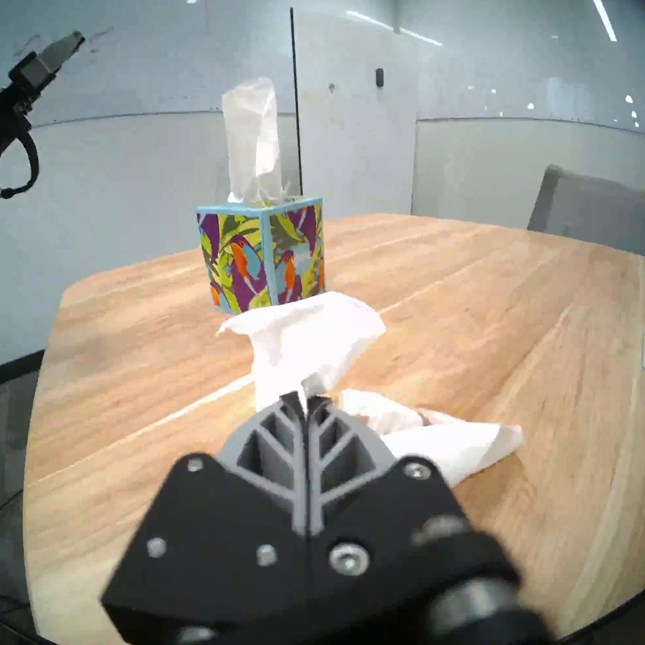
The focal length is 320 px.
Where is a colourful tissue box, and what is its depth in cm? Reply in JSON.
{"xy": [260, 252], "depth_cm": 32.6}
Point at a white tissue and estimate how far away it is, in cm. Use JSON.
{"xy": [307, 341], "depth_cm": 14.4}
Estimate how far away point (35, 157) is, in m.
0.273
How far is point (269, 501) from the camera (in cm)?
6.2
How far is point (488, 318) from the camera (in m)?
0.357
